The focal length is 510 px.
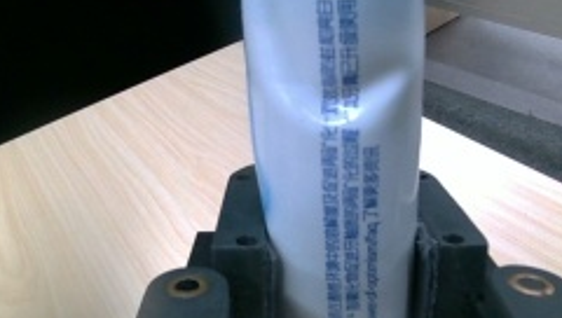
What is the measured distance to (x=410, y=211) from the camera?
0.258 feet

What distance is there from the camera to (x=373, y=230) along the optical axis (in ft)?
0.247

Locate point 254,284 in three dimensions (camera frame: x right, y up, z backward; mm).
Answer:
(-4, -19, -78)

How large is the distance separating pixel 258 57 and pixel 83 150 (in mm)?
468

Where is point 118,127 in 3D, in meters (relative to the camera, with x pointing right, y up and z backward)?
(-0.167, 0.032, -0.524)

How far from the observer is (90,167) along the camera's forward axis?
47.6 centimetres

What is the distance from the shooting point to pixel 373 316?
8.0cm

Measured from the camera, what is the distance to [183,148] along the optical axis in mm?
477

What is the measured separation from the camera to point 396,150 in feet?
0.239

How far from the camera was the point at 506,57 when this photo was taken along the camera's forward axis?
1.835 metres

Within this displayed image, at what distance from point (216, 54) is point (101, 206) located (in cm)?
27.0

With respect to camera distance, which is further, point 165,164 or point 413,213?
point 165,164

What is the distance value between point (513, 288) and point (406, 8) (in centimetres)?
4.1

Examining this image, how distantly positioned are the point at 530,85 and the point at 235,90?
1427 mm

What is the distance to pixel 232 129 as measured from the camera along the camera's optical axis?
0.491m

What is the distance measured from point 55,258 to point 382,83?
37.6cm

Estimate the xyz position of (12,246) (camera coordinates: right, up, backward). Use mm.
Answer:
(-214, -70, -403)

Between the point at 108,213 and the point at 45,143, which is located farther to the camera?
the point at 45,143

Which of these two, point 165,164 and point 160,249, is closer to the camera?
point 160,249

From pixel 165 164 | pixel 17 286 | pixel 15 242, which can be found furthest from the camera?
pixel 165 164

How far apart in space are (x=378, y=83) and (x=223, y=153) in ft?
1.310

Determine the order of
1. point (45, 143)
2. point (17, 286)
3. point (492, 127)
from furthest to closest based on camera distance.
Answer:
point (492, 127) > point (45, 143) > point (17, 286)

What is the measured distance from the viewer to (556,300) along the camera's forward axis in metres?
0.067
